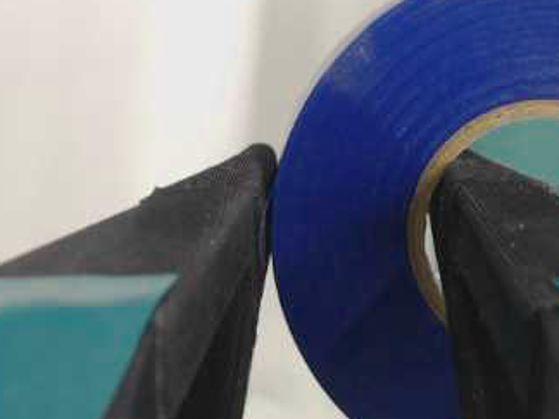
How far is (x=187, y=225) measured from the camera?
11.1 centimetres

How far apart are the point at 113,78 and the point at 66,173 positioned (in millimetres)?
24

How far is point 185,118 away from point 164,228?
0.143m

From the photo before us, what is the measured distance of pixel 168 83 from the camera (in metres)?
0.252

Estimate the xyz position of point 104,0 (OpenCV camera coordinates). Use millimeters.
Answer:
(-41, -49, 255)

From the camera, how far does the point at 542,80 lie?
12.8 centimetres

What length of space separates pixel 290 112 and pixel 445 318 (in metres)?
0.125

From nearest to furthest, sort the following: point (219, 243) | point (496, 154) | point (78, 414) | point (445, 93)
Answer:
point (78, 414) < point (219, 243) < point (445, 93) < point (496, 154)

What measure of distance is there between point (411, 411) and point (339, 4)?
133 millimetres

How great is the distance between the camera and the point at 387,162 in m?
0.130

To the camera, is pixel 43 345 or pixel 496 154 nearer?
pixel 43 345

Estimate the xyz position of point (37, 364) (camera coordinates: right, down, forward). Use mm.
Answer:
(-17, 11, 78)

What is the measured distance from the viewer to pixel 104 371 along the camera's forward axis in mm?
77

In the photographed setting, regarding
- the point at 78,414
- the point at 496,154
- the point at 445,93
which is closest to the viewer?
the point at 78,414

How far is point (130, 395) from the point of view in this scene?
0.075 m

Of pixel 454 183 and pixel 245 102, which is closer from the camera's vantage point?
pixel 454 183

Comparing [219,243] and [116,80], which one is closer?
[219,243]

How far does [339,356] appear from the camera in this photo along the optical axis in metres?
0.135

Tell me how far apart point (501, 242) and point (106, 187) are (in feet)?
0.530

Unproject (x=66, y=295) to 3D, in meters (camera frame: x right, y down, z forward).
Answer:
(-0.017, 0.007, 0.089)

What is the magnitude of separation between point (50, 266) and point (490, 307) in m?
0.041

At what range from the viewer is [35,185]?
250 millimetres

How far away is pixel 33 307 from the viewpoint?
0.282 feet
